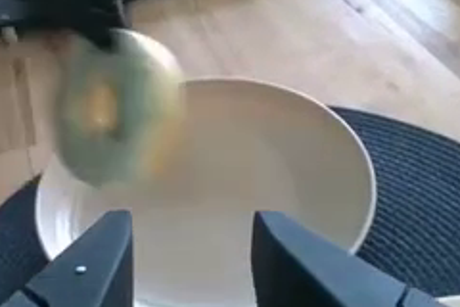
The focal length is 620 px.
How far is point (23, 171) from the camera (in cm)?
44.8
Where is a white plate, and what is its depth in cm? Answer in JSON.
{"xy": [271, 156], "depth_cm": 40.8}
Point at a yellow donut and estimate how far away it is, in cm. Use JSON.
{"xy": [121, 85], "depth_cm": 30.4}
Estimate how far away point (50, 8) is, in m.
0.308
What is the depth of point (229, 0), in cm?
58.9
